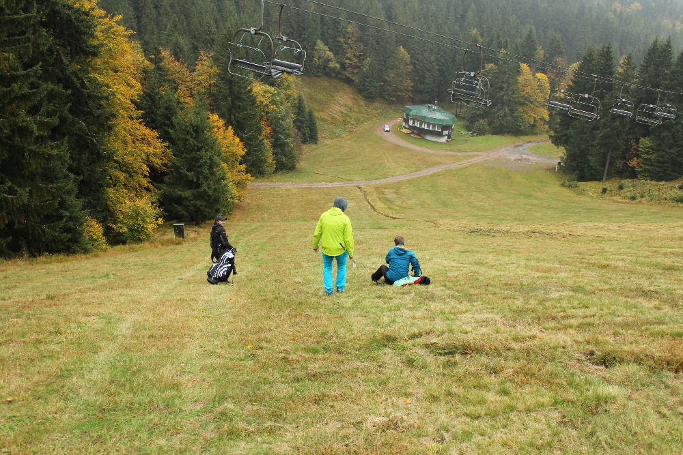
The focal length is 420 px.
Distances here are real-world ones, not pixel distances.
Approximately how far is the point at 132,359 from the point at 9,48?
19238mm

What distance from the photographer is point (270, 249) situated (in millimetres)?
25641

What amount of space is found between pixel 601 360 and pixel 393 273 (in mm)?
6574

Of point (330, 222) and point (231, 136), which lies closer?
point (330, 222)

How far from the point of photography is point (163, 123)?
4044 cm

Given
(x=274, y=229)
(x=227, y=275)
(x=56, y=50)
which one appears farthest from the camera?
(x=274, y=229)

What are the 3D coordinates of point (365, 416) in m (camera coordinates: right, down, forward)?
(0.32, 2.56, 5.67)

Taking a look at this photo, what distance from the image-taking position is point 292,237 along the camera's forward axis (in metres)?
31.3

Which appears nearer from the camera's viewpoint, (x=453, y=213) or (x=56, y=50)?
(x=56, y=50)

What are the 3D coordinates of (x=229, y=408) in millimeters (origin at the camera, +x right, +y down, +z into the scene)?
(-1602, 2591, 5980)

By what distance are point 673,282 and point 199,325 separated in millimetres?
12947

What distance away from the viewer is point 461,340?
7.79 metres

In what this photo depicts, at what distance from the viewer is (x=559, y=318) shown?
883cm

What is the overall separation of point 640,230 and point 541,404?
27.9 meters

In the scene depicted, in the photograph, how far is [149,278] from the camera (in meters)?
16.8

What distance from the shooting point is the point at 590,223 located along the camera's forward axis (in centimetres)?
3272

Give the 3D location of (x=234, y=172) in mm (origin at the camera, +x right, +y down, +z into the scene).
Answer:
(-12066, -6168, 47344)

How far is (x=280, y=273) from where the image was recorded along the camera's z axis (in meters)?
16.4

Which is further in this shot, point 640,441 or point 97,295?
point 97,295

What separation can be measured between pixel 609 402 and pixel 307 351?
15.5ft

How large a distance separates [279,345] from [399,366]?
2405mm

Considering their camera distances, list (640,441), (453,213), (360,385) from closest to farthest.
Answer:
(640,441) < (360,385) < (453,213)

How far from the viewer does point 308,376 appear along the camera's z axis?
22.3 feet
